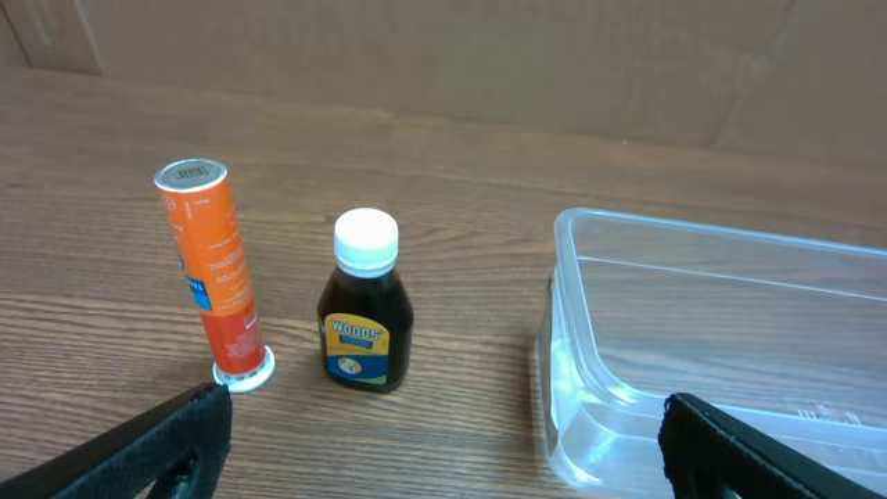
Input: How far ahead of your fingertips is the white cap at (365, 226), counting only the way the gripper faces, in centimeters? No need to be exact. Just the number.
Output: 12
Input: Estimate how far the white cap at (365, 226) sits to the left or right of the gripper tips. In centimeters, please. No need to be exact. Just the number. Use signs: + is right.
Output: -4
